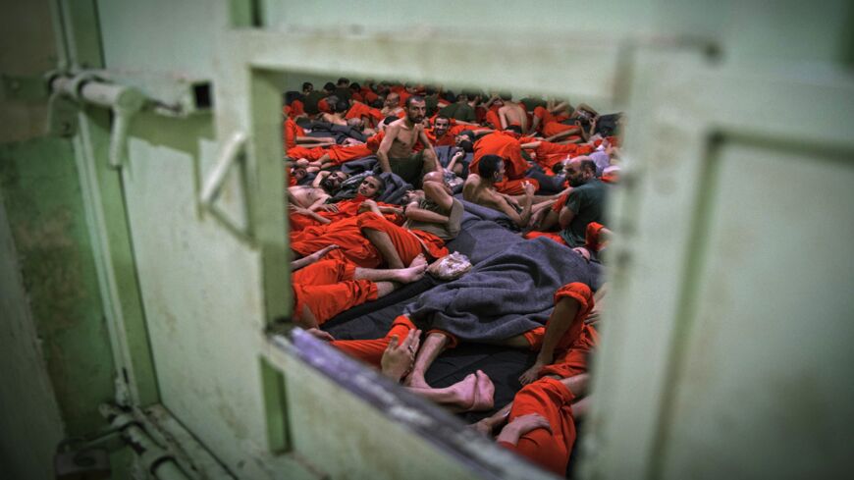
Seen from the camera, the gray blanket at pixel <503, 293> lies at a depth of 414 cm.
